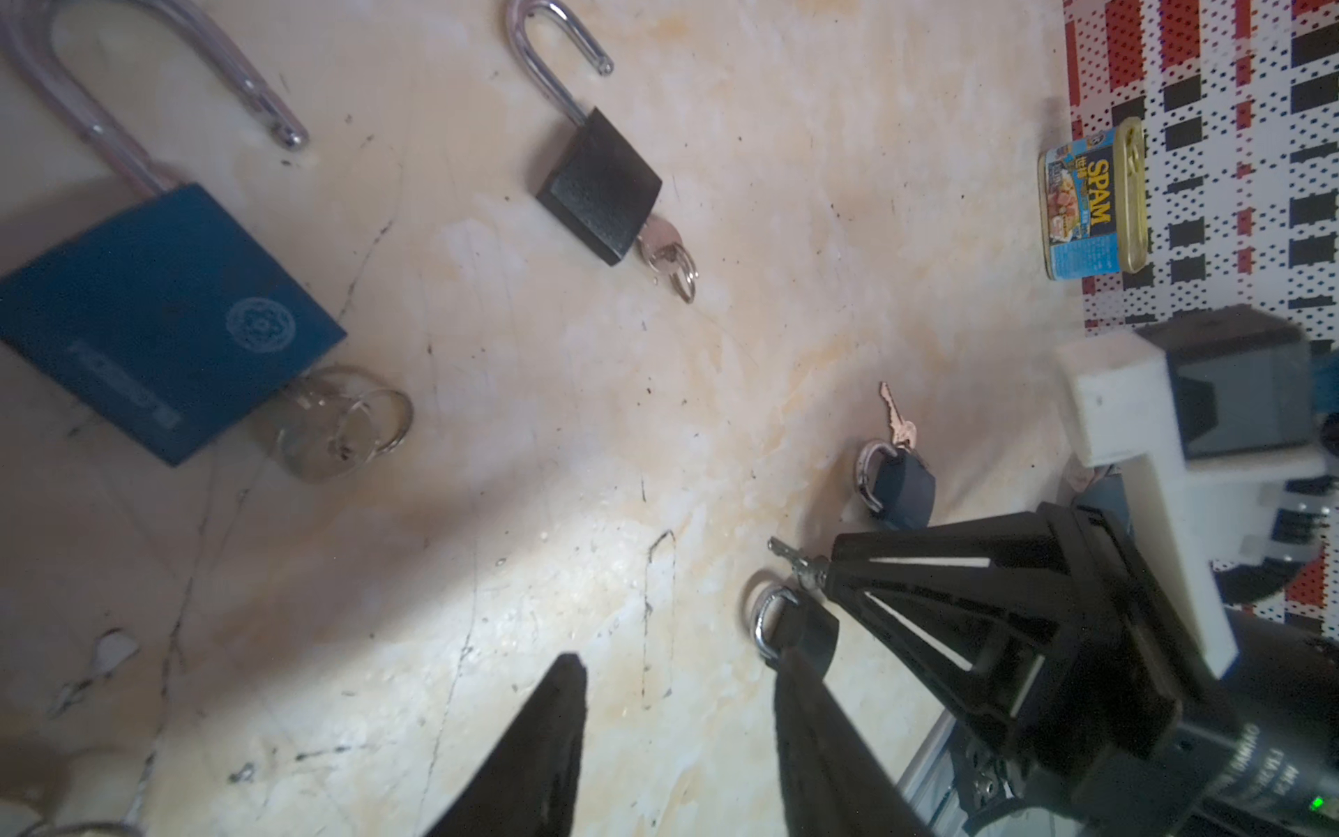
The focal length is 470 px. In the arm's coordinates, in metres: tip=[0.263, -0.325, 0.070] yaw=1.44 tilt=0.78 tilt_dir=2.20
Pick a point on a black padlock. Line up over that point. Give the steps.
Black padlock: at (602, 185)
Going straight down, the gripper lands at: (557, 600)
Error right in the image ≈ 0.005 m
Error up in the image ≈ 0.114 m
Image right, in the arm's axes = (cos(yaw), sin(yaw)) = (cos(1.44), sin(1.44)) = (0.130, 0.991)
Image up, in the arm's axes = (-sin(yaw), cos(yaw)) = (-0.991, 0.130)
Move = error right × image right + error up × image up = 0.005 × (0.130, 0.991) + 0.114 × (-0.991, 0.130) = (-0.112, 0.020) m
Goal = tip + move = (0.263, -0.325) + (-0.112, 0.020) = (0.151, -0.305) m
Length of the move = √((-0.112)² + 0.020²) = 0.114 m
Lined up before moving (within 0.02 m)? 0.114 ≥ 0.02, so no
